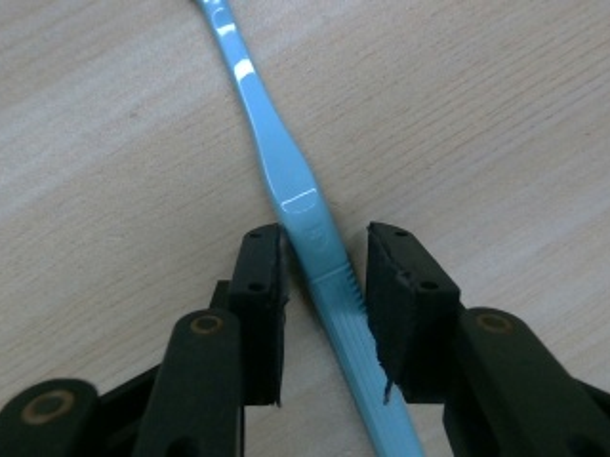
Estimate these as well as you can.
Tell me how far it is between the surface at (420, 414) and the toothbrush handle at (269, 122). Tell me briefly.
Looks like 88 mm.
distance camera the toothbrush handle at (269, 122)
Tell me briefly.
Estimated at 103 mm.
Under 200 mm from the camera, the surface at (20, 334)?
yes
